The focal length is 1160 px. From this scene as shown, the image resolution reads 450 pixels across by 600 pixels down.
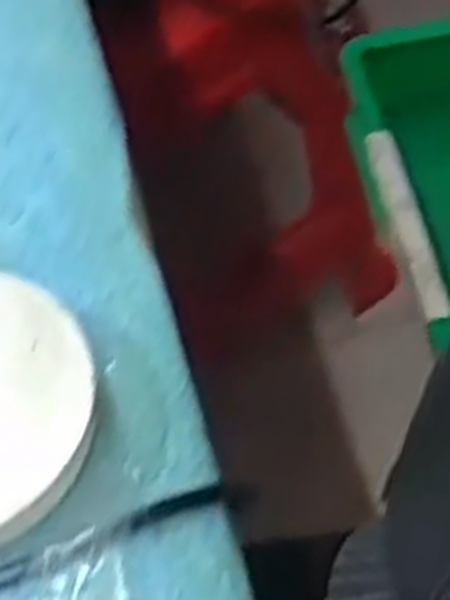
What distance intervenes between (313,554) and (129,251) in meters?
0.215

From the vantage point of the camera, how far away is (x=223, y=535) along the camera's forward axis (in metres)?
0.393

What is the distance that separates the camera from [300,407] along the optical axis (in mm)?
1201

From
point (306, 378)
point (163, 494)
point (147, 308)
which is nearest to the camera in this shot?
point (163, 494)

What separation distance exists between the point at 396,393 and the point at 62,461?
849mm

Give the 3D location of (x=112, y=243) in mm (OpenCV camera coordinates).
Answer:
(-45, -23, 462)

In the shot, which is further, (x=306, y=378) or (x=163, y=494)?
(x=306, y=378)

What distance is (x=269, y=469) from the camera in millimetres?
1179

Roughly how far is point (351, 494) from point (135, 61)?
0.512 meters

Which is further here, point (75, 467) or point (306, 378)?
point (306, 378)

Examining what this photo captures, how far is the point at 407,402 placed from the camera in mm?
1204

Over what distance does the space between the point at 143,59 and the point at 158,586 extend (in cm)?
61.0

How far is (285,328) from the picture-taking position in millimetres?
1207

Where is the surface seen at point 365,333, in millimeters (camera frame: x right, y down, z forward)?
(147, 35, 1213)

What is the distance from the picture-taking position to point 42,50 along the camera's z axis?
0.522 metres

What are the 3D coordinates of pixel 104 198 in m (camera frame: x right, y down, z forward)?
(-0.050, -0.042, 0.474)

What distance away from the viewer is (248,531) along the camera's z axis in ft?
3.805

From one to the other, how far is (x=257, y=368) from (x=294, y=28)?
1.345 ft

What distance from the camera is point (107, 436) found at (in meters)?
0.407

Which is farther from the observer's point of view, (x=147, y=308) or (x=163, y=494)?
(x=147, y=308)

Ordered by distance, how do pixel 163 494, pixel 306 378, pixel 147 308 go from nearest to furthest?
pixel 163 494 → pixel 147 308 → pixel 306 378

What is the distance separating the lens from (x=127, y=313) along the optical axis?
44.5cm

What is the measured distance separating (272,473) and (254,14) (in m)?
0.494
